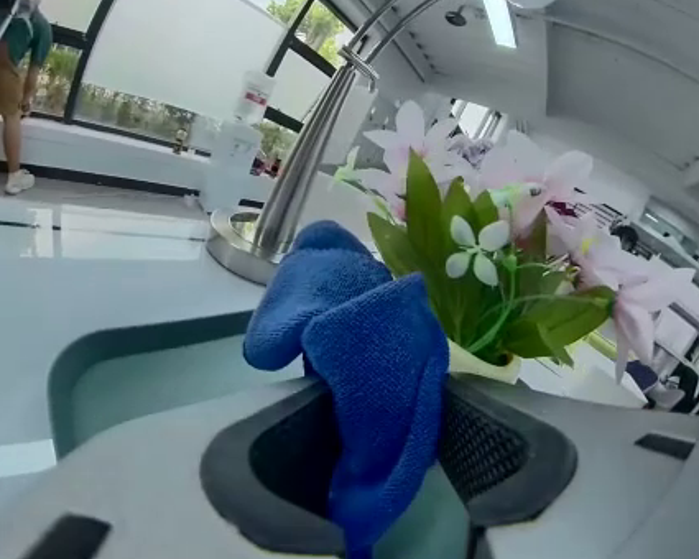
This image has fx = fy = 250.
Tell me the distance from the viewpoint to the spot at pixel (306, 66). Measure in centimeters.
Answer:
229.2
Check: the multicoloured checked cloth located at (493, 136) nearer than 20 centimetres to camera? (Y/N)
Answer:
multicoloured checked cloth not visible
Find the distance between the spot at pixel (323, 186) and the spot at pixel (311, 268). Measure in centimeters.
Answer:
85.1
